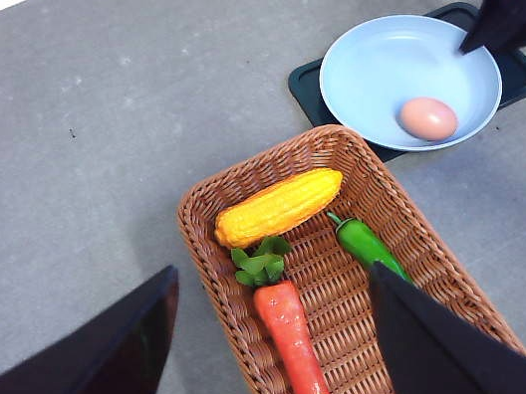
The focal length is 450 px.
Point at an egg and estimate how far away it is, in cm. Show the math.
Location: (427, 118)
Opposite edges: (400, 112), (457, 126)
Size in the image = √((457 − 400)² + (126 − 112)²) = 59 px
Real size ≈ 6.2 cm
Distance from the camera = focal length × real size / size in the image = 450 × 6.2 / 59 = 47.3 cm
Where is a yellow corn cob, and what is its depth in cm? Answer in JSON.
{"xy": [278, 208], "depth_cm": 43.0}
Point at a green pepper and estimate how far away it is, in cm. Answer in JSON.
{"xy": [368, 245], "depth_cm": 41.9}
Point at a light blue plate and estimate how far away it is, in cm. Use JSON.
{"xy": [378, 68], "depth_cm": 57.7}
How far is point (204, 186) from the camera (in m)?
0.44
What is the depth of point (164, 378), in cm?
41.9
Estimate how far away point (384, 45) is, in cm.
59.1
